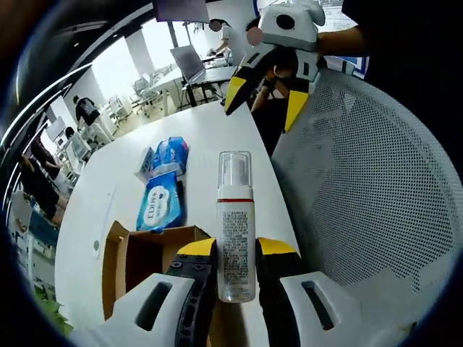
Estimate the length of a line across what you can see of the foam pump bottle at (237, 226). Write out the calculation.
Physical size ≈ 2.6 cm
Opposite edges: (217, 226), (255, 226)
Size in the image = 255 - 217 = 38 px
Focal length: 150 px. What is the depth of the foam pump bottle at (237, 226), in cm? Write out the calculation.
Depth = focal length · physical size / size in the image = 150 · 2.6 / 38 = 10.3 cm
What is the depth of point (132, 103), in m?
3.261
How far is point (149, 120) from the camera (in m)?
2.832
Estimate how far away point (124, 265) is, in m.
0.181
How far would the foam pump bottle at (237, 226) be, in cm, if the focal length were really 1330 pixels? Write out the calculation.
Depth = focal length · physical size / size in the image = 1330 · 2.6 / 38 = 91.0 cm
